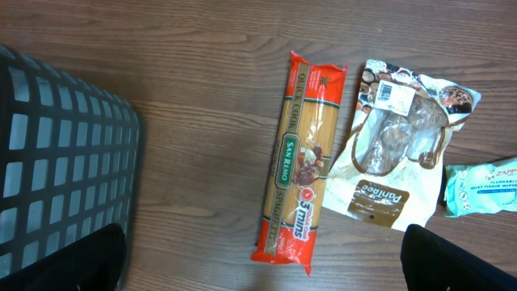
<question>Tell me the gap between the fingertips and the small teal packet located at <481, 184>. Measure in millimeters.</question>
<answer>400</answer>
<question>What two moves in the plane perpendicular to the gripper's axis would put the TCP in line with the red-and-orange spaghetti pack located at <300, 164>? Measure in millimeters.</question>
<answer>57 right; 113 down</answer>
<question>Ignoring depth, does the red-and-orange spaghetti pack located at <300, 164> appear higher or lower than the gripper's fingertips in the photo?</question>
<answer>higher</answer>
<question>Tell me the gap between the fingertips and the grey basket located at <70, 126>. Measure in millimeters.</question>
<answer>236</answer>
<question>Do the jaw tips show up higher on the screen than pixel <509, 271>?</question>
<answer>yes</answer>
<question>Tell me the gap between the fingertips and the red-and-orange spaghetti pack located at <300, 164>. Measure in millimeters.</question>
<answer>280</answer>
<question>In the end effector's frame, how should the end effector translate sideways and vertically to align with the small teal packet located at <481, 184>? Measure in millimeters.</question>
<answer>303 right; 131 down</answer>
